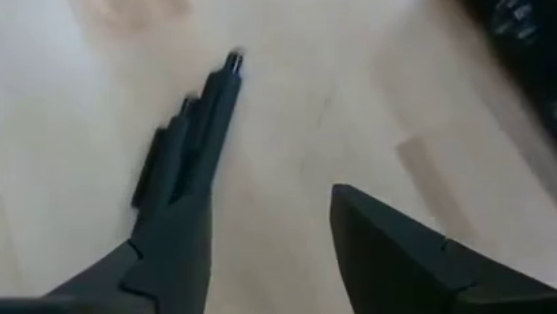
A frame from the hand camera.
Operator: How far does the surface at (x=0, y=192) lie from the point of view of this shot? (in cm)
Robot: That's 13.9cm.
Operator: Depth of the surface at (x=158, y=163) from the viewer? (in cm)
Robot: I'd say 14.6cm.
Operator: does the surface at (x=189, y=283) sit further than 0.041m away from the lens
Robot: Yes
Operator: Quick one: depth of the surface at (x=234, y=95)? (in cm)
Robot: Looks like 16.0cm.
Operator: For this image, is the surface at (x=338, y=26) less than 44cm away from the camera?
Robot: Yes
